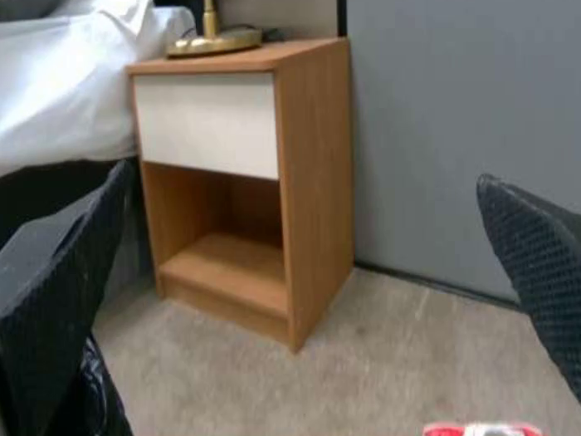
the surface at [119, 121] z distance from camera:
86 cm
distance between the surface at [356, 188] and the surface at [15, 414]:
96 cm
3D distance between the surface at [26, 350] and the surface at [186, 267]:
93 cm
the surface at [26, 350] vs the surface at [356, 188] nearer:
the surface at [26, 350]
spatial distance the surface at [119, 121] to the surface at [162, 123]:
10 cm
